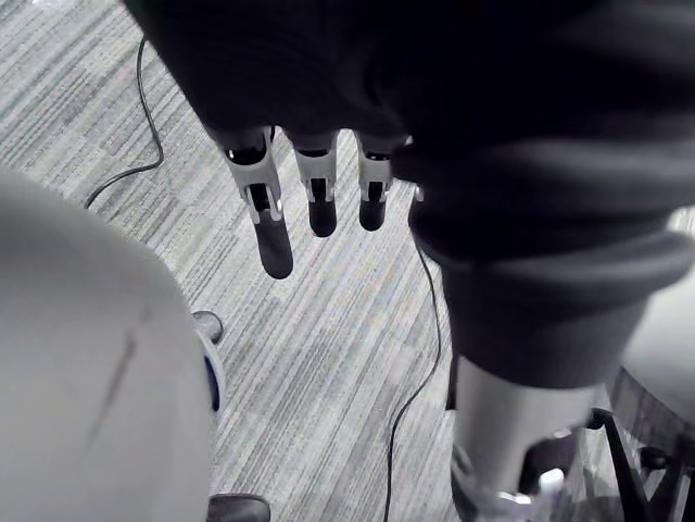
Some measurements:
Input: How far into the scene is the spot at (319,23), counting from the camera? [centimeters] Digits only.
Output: 6.0
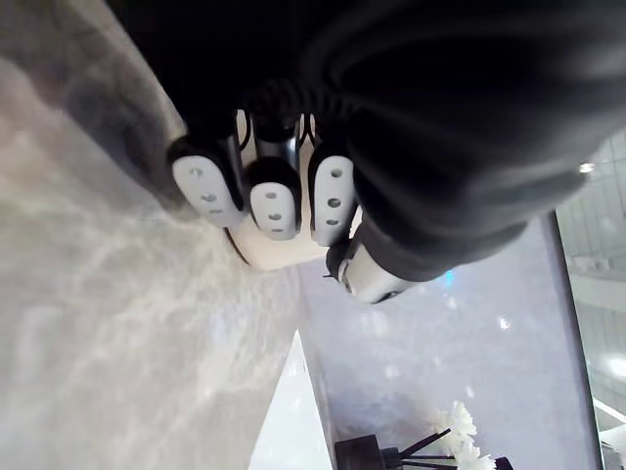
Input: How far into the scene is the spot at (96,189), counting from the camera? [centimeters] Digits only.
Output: 8.0
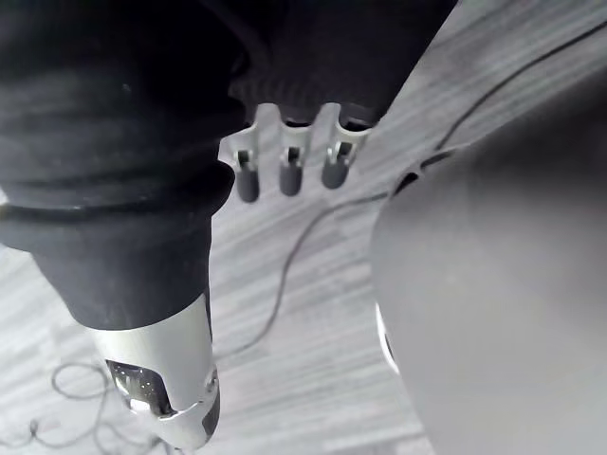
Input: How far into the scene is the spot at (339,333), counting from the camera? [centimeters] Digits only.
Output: 62.4
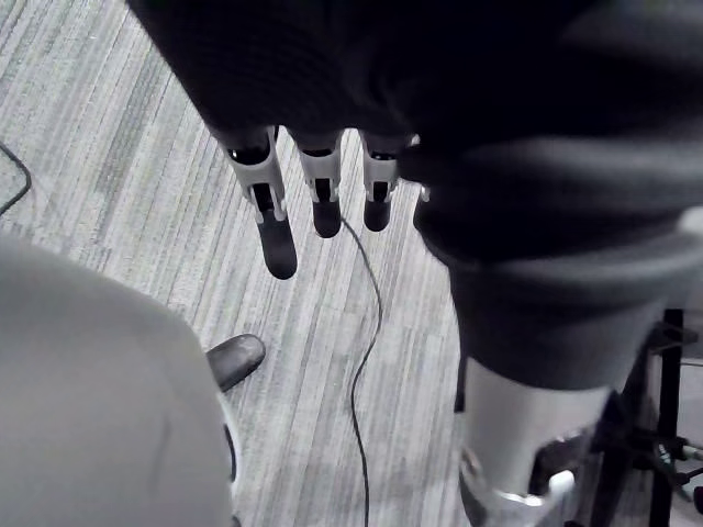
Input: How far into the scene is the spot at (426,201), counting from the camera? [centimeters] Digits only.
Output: 7.9
